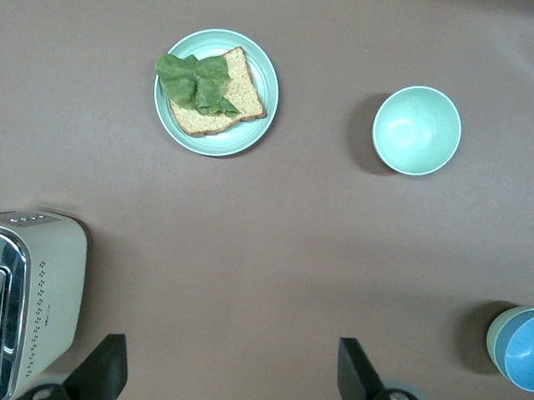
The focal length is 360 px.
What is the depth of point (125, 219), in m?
0.623
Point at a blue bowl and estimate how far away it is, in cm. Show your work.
Location: (522, 347)
Edges: (521, 313), (521, 388)
Size in the image = 388 − 313 = 75 px
Real size ≈ 12.1 cm
Distance = focal length × real size ÷ size in the image = 360 × 12.1 ÷ 75 = 58.1 cm
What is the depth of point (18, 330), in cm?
45.9
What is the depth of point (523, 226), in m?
0.616
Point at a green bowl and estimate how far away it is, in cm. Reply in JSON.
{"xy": [416, 129], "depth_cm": 59.4}
